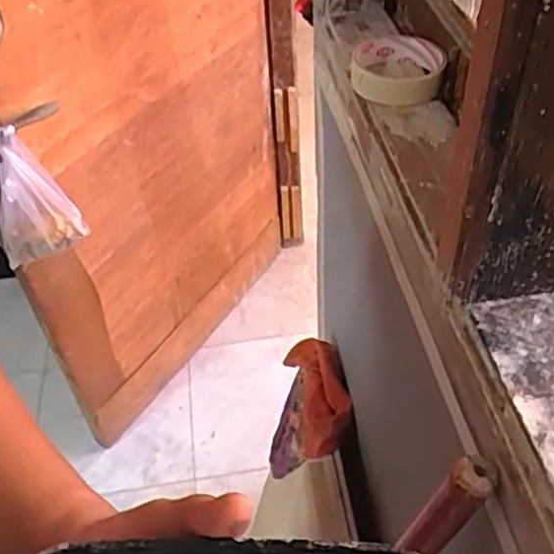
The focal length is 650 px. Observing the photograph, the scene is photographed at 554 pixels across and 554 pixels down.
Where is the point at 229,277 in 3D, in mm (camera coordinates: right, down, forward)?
(-131, 1, 1792)

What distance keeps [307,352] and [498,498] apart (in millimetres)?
543

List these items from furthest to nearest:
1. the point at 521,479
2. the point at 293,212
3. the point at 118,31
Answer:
the point at 293,212 → the point at 118,31 → the point at 521,479

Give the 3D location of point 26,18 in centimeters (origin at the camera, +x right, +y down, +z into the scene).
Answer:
(-37.6, -38.8, 97.7)

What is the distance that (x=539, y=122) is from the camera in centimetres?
30.4

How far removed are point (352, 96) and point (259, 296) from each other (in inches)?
53.85

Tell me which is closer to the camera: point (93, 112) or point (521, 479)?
point (521, 479)

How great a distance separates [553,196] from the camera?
34.0 centimetres

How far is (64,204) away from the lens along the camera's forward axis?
1074 mm

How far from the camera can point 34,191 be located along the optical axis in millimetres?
1028

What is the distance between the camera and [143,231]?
145.5 cm

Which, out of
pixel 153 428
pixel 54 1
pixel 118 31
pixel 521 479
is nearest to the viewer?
pixel 521 479

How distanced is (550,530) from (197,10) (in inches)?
48.81

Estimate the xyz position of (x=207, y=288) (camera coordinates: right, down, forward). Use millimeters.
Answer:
(-183, 30, 1719)

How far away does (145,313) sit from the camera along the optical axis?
1.539 m

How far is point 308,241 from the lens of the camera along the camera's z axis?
2.119m

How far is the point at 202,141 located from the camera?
149.5 cm

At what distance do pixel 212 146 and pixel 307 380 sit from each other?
809 mm

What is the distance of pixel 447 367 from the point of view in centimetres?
42.7

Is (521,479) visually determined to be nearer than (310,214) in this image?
Yes

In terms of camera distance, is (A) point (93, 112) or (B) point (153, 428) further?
(B) point (153, 428)

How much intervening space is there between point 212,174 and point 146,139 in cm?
28.2

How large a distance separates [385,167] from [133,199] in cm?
95.9
